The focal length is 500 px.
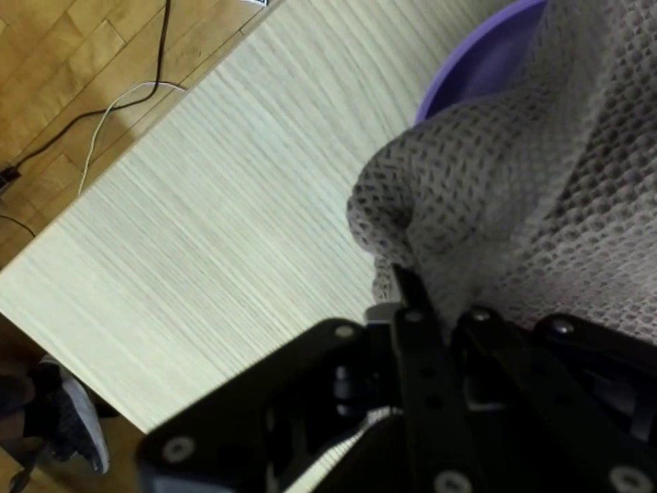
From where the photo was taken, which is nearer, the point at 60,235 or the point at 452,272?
the point at 452,272

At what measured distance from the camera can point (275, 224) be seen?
0.867 ft

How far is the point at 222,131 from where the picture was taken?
0.797ft

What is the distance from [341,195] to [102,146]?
39.91 inches

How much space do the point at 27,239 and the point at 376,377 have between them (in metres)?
1.393

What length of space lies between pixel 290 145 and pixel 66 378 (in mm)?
1382

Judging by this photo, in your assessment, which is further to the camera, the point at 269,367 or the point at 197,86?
the point at 197,86

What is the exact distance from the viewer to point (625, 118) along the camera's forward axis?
0.448 feet

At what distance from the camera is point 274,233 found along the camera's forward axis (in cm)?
26.7

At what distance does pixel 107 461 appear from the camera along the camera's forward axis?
1.421 meters

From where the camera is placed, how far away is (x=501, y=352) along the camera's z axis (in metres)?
0.104

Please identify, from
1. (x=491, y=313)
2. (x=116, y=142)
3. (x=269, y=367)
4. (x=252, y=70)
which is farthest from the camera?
(x=116, y=142)

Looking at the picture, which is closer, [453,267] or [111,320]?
[453,267]

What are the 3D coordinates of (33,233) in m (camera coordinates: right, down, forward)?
(-0.746, -0.032, 1.264)

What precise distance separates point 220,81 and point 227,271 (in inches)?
4.17

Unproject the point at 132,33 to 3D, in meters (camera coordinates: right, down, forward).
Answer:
(-0.381, -0.414, 0.967)

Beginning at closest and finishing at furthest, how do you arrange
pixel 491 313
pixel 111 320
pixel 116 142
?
pixel 491 313 → pixel 111 320 → pixel 116 142

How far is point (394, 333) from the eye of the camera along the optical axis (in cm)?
11.3

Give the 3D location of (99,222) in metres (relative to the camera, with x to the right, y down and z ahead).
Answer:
(-0.130, -0.014, 0.283)

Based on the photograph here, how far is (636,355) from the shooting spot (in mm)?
107

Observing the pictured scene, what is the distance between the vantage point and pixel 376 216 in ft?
0.526

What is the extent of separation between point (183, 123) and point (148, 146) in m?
0.025

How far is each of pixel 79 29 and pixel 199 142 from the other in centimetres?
92.9
